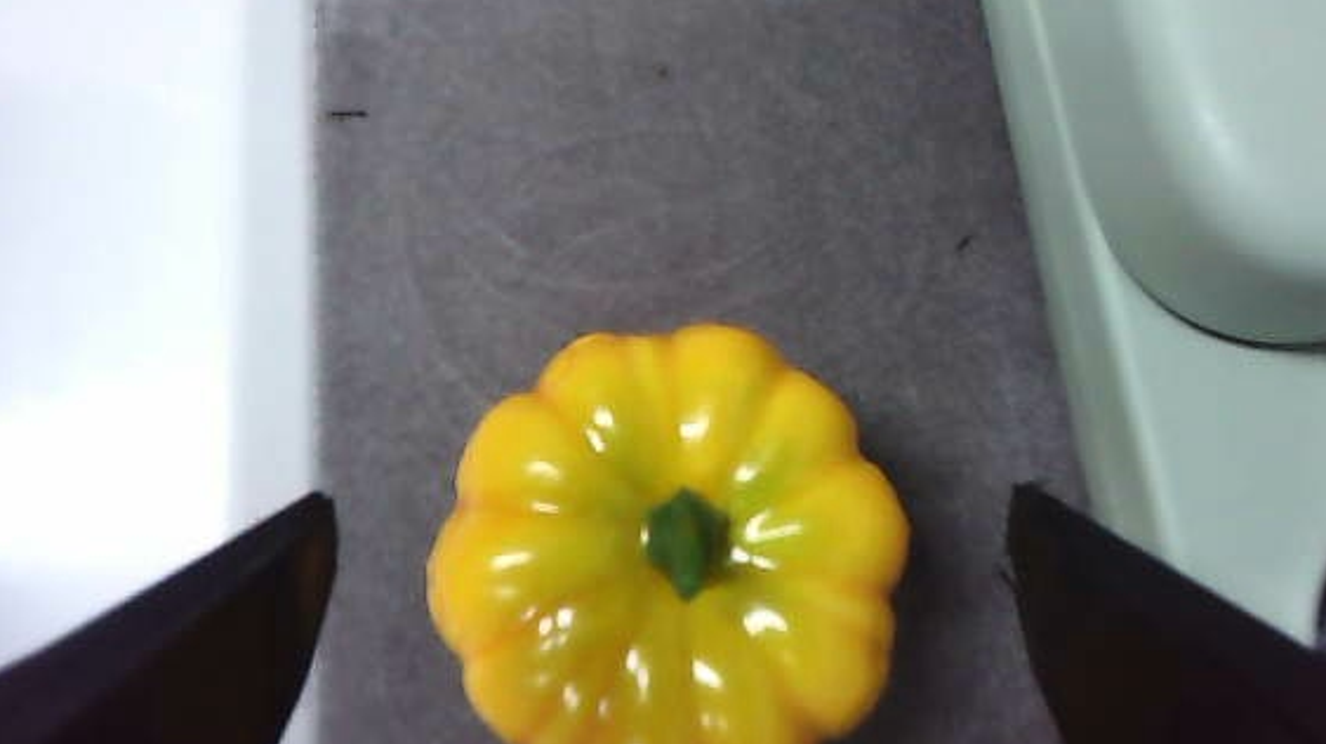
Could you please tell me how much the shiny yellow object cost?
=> I'm sorry, but I can't tell its price from a photo.
How far back from the lens is the dark table seen at (653, 62), in centimetres? Just the number.
=> 24.8
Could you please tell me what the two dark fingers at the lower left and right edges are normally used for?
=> They are normally used for gripping and holding objects.
How wide should I open the fingers to get around the yellow-orange pumpkin seen at (670, 568), in centimetres? Just the number.
=> 7.4
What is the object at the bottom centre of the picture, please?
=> A small pumpkin, possibly artificial.
Depth reading at the yellow-orange pumpkin seen at (670, 568), in centimetres? Just the number.
=> 16.1
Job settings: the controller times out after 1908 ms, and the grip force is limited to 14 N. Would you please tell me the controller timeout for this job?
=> The controller timeout is 1908 ms.
